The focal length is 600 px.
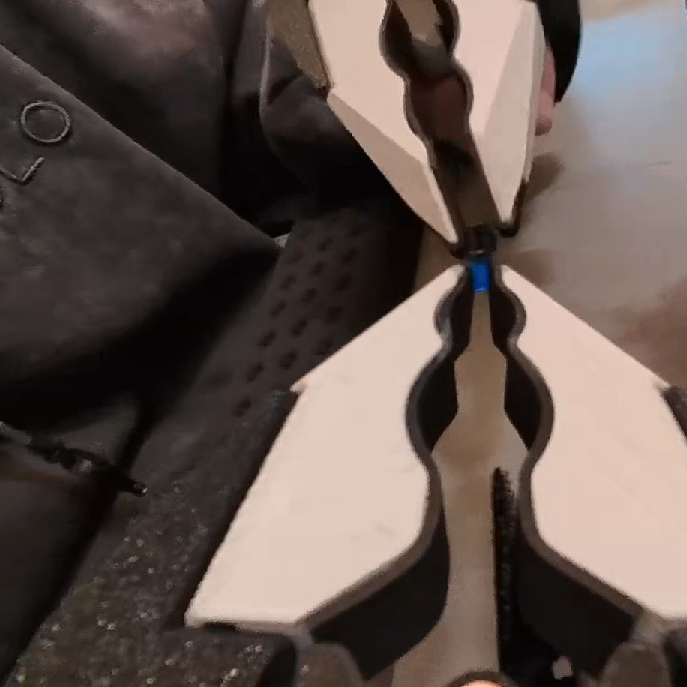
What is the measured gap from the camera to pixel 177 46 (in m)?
0.388

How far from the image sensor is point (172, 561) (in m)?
0.076

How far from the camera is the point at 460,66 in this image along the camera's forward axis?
160mm

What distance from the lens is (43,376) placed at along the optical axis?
0.354m

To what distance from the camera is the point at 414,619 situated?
7.4 centimetres

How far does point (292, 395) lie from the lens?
0.325 feet

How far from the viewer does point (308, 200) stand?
0.414m

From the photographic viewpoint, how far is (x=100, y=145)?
365 millimetres
